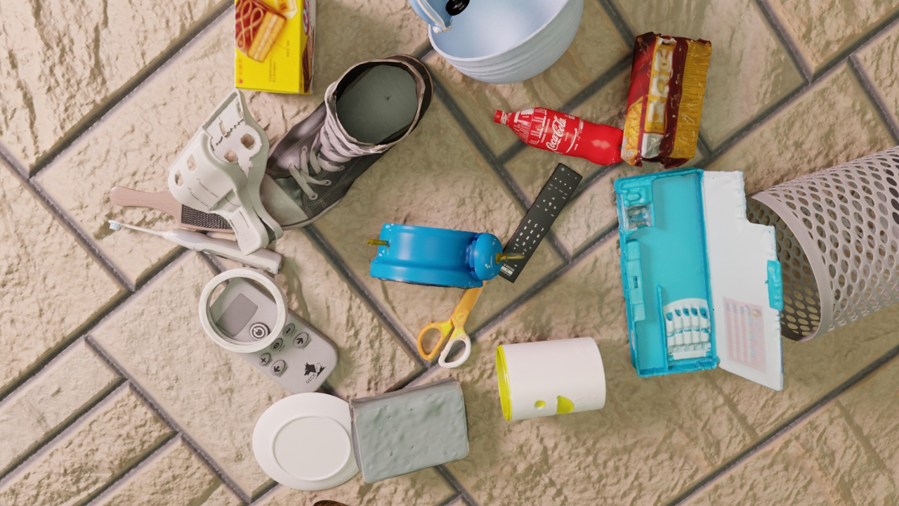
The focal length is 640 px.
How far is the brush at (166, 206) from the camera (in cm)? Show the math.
Edge pixels: (110, 190), (232, 228)
True size parallel to the image plane ≈ 13.6 cm
Size in the image = √((232 - 110)² + (228 - 190)²) = 128 px
Distance = focal length · true size / size in the image = 640 · 13.6 / 128 = 68.0 cm
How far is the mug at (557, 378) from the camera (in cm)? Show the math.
Edge pixels: (497, 382), (604, 370)
True size parallel to the image plane ≈ 11.9 cm
Size in the image = √((604 - 497)² + (382 - 370)²) = 108 px
Distance = focal length · true size / size in the image = 640 · 11.9 / 108 = 70.5 cm
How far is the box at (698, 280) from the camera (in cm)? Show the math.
Edge pixels: (698, 169), (698, 370)
True size parallel to the image plane ≈ 21.6 cm
Size in the image = 370 - 169 = 201 px
Distance = focal length · true size / size in the image = 640 · 21.6 / 201 = 68.8 cm
